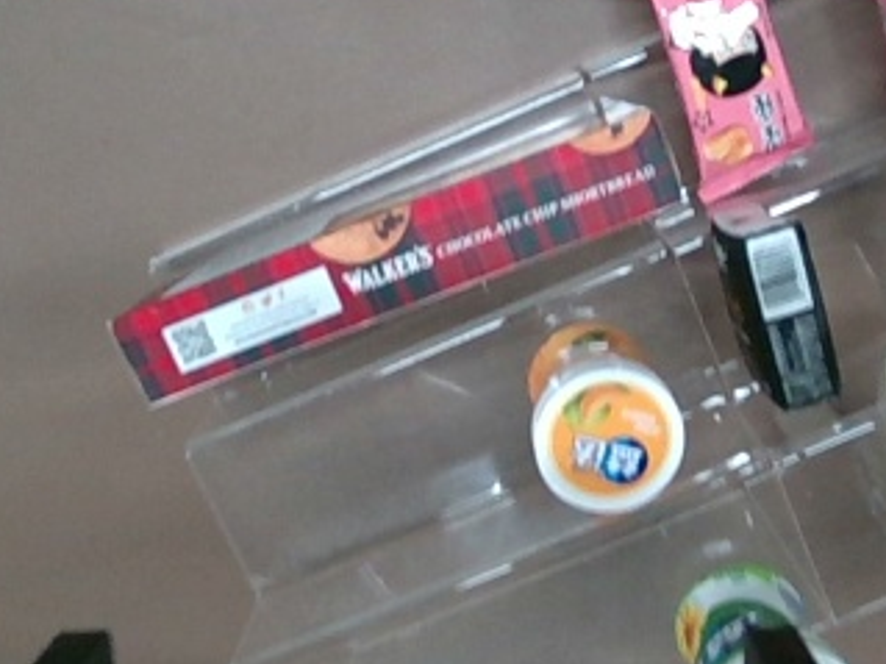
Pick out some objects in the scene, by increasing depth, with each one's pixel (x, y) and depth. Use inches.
- black small box: [776, 306], 16.2 in
- red plaid biscuit box: [481, 226], 17.2 in

